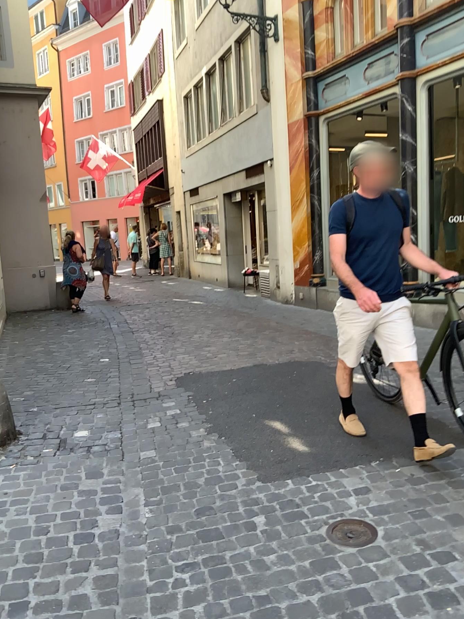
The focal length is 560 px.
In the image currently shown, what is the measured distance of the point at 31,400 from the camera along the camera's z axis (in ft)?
14.6

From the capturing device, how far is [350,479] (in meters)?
2.78

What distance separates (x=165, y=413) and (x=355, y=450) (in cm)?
149

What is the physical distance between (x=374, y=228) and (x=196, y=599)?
2.02 m

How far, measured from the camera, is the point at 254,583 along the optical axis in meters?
2.05

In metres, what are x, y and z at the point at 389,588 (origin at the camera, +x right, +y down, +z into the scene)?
(0.55, 0.98, 1.95)

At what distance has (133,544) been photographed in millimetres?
2356

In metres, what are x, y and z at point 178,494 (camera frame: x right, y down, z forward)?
(-0.27, 0.92, 2.75)

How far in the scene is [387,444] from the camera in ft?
10.3

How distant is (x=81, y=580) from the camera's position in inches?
84.2

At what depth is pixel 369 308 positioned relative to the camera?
109 inches

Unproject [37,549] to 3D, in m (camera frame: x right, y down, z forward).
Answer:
(-0.82, 1.01, 2.34)

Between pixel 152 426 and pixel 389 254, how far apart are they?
1912 mm

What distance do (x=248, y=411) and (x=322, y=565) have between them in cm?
185

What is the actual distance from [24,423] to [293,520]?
224 centimetres

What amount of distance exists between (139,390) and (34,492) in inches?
74.1

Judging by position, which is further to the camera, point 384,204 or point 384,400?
point 384,400

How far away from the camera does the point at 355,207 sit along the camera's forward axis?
301 centimetres

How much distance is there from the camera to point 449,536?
2230 mm
